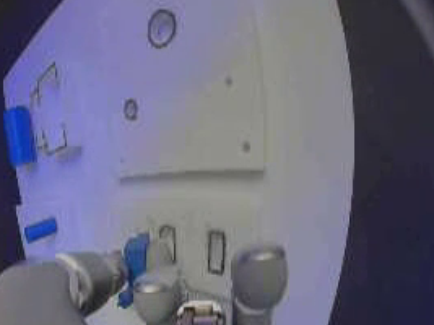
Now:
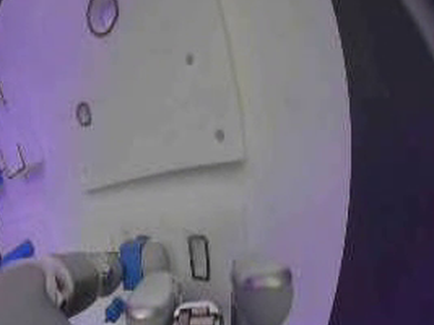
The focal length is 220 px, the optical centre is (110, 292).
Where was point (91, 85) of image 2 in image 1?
[142, 86]
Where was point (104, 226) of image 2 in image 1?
[131, 214]
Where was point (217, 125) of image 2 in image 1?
[245, 138]
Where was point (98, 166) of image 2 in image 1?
[136, 157]
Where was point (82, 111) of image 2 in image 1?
[129, 107]
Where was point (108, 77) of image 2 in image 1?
[157, 82]
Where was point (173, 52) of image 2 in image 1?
[215, 73]
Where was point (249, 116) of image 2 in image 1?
[271, 136]
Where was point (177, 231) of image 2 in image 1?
[200, 225]
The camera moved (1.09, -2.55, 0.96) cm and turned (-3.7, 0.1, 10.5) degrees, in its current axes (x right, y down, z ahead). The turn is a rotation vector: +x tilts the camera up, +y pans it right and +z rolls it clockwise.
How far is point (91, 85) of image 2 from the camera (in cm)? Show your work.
In image 1: (142, 86)
Lens distortion: too large to triangulate
Depth by eye ~ 11.0 cm
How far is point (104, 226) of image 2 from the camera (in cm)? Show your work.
In image 1: (131, 214)
Lens distortion: too large to triangulate
Depth by eye ~ 16.4 cm
